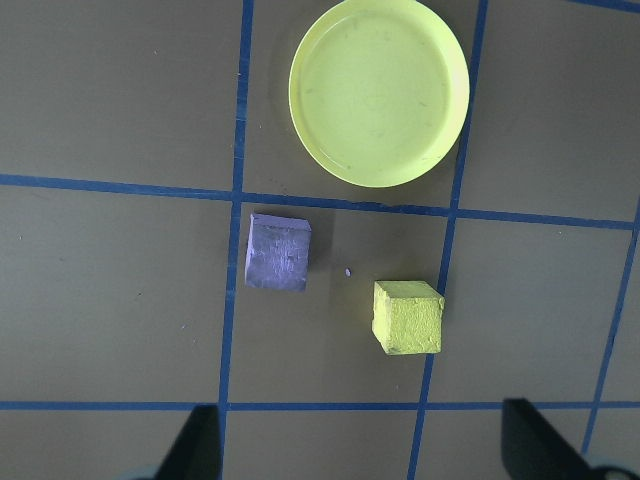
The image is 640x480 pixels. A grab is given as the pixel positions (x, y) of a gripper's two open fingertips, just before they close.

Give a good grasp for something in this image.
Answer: [[368, 319], [442, 321]]

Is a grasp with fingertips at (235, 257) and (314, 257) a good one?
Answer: Yes

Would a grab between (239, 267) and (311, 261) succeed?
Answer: Yes

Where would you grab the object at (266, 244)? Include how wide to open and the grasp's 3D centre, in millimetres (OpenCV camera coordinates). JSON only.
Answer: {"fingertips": [[236, 245], [315, 254]], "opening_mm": 80, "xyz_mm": [-48, 11, 467]}

